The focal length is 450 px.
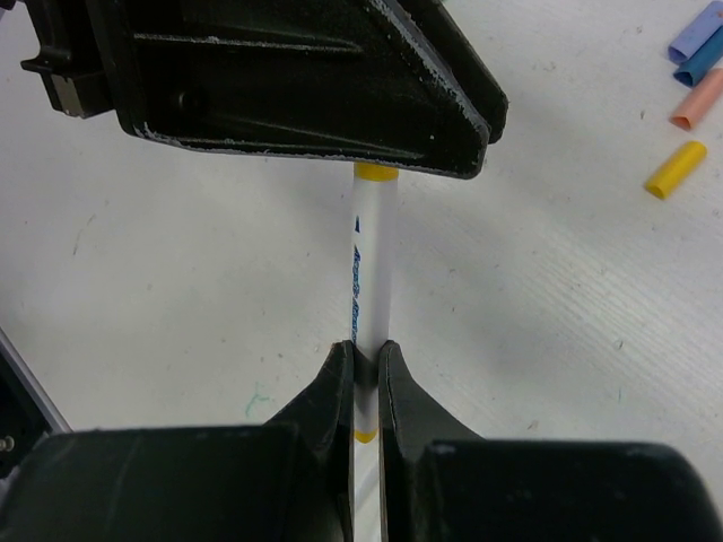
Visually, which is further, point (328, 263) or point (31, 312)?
point (31, 312)

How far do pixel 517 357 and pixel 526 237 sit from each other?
7.1 cm

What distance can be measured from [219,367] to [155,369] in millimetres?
63

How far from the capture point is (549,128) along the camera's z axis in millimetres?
263

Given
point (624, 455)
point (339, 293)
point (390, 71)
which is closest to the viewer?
point (624, 455)

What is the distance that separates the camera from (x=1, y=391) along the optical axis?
1.286ft

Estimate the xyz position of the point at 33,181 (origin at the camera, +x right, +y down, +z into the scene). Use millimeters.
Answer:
(-325, -93, 422)

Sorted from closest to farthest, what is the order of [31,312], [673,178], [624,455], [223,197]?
[624,455], [673,178], [223,197], [31,312]

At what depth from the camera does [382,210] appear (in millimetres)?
122

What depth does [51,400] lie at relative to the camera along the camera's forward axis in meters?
0.390

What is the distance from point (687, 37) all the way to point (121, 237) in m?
0.417

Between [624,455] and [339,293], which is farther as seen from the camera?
[339,293]

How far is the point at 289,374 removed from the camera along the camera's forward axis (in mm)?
310

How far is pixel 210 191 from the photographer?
346 millimetres

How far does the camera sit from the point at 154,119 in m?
0.102

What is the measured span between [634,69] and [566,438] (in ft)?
0.698

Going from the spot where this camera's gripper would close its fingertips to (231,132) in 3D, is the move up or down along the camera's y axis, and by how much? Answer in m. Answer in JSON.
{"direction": "up", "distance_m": 0.053}

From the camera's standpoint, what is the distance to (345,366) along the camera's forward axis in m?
0.115

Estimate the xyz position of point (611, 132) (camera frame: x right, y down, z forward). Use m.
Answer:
(0.138, -0.083, 0.251)

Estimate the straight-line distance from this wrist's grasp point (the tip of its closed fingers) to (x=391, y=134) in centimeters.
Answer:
7.0

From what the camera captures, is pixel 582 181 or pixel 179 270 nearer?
pixel 582 181

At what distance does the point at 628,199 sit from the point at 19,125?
21.22 inches

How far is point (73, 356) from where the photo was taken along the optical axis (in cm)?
38.5

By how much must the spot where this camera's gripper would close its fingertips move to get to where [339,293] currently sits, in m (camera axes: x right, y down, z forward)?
(-0.020, -0.008, 0.152)

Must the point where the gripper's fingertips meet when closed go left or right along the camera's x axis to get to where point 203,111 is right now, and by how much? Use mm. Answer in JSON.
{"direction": "left", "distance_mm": 39}

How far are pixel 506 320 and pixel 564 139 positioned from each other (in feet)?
0.367

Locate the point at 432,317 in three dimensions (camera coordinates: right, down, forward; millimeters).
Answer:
(38, 25, 279)
